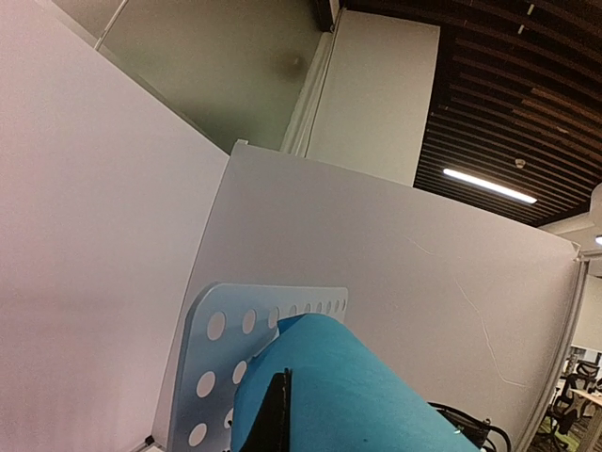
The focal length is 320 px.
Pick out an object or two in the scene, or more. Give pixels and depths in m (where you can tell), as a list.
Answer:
- sheet (357,386)
- stand (212,363): 0.194 m

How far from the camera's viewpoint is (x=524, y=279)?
678 mm

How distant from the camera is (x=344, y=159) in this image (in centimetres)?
133.1

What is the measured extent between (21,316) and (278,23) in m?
1.160

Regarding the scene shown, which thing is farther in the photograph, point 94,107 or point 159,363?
point 159,363

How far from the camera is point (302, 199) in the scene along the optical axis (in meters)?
0.828

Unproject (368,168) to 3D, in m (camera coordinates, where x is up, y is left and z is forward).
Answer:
(0.221, -0.318, 1.305)

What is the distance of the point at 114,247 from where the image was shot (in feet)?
1.787

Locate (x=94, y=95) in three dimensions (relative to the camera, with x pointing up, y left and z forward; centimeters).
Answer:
(19.6, 30.9, 41.0)

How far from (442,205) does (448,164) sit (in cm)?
254.6

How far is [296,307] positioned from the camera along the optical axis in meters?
0.321

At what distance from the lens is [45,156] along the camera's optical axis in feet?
1.171

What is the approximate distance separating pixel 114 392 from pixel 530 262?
3.581ft

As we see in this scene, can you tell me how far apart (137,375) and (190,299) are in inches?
10.11

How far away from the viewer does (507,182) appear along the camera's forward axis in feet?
8.936

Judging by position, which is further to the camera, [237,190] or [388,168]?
[388,168]

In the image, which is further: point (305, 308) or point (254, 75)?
point (254, 75)

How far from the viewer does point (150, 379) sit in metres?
0.747
